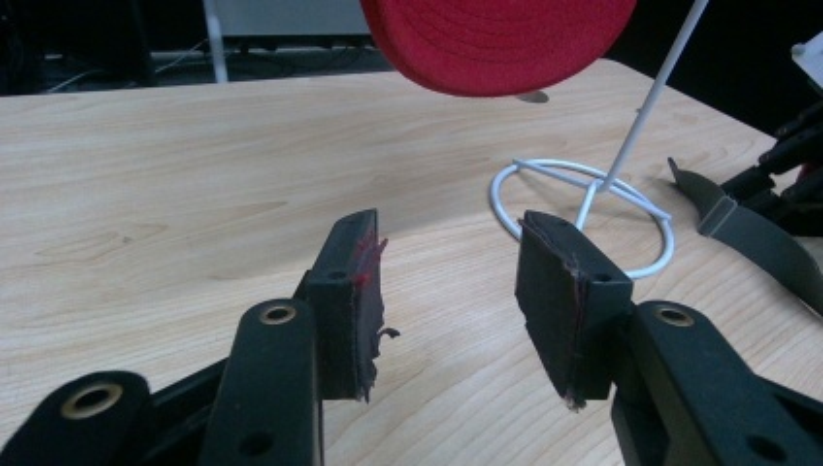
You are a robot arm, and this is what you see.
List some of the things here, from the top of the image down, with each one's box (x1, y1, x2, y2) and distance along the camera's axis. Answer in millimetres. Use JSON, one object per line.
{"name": "white wire stand", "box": [489, 0, 708, 280], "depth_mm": 298}
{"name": "red round hat", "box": [361, 0, 635, 97], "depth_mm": 145}

